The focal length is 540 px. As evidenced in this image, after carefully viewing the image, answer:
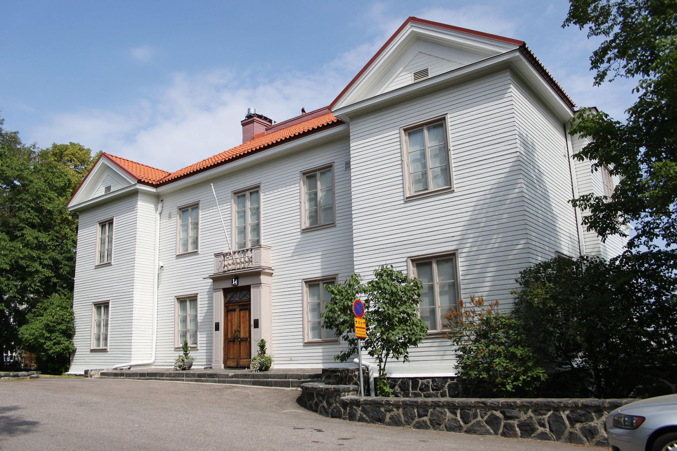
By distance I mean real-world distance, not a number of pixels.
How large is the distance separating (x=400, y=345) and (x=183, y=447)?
4902 millimetres

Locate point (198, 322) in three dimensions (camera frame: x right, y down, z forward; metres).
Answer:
(-4.74, 3.29, 18.20)

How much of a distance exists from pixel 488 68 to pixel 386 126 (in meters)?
2.90

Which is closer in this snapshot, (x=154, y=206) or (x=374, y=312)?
(x=374, y=312)

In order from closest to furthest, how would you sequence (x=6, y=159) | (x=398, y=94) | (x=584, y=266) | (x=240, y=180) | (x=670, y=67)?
(x=670, y=67) < (x=584, y=266) < (x=398, y=94) < (x=240, y=180) < (x=6, y=159)

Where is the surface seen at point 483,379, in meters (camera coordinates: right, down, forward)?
(2.75, 2.92, 10.18)

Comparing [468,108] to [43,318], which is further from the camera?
[43,318]

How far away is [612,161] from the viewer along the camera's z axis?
10758 millimetres

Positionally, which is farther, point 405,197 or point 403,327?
point 405,197

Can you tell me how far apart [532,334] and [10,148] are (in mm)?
32538

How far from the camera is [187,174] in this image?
1919 centimetres

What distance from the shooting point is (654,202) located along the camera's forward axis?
8961mm

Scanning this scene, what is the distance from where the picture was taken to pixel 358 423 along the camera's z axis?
9898 mm

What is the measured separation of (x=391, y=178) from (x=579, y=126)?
451 centimetres

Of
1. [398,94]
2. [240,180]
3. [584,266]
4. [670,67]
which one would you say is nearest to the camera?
[670,67]

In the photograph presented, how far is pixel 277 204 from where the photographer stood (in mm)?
16984

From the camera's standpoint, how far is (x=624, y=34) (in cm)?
1127

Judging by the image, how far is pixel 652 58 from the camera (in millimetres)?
10781

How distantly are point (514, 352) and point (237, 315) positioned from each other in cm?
968

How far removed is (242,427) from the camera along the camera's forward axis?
8.88 m

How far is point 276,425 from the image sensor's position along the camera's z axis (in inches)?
364

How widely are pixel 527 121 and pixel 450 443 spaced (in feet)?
26.4

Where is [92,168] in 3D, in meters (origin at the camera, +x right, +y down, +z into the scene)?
(-10.13, -2.34, 22.12)
